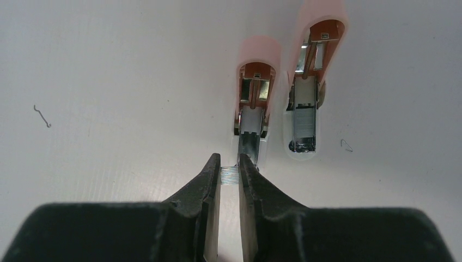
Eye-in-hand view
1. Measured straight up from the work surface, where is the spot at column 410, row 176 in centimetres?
Its height is 0.0 centimetres.
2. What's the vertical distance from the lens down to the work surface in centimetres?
It's 18.2 centimetres up.
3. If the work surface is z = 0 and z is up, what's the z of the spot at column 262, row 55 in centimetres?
It's 7.2 centimetres up.
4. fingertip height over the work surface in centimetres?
The tips are 3.7 centimetres up.
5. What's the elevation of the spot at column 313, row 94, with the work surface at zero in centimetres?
It's 2.0 centimetres up.
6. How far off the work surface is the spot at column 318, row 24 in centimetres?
It's 6.6 centimetres up.
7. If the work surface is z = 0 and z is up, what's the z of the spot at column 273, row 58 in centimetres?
It's 7.0 centimetres up.
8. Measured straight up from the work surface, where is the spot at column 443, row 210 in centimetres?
It's 0.0 centimetres up.
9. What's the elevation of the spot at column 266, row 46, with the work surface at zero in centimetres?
It's 6.9 centimetres up.
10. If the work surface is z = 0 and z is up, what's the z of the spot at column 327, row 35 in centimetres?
Its height is 6.3 centimetres.
